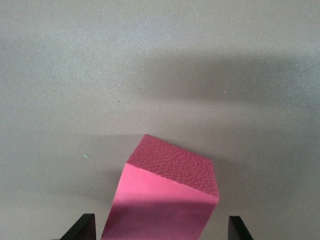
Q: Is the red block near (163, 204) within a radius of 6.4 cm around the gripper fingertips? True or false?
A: true
